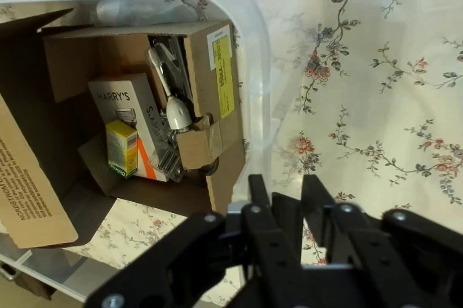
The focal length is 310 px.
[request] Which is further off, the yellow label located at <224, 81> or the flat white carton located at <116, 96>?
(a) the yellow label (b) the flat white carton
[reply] b
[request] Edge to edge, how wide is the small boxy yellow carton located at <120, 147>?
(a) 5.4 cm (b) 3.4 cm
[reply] a
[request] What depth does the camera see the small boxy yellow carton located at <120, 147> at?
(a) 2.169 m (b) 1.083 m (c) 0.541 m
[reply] c
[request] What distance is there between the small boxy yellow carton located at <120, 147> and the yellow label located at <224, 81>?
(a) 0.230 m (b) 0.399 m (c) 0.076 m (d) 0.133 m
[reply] a
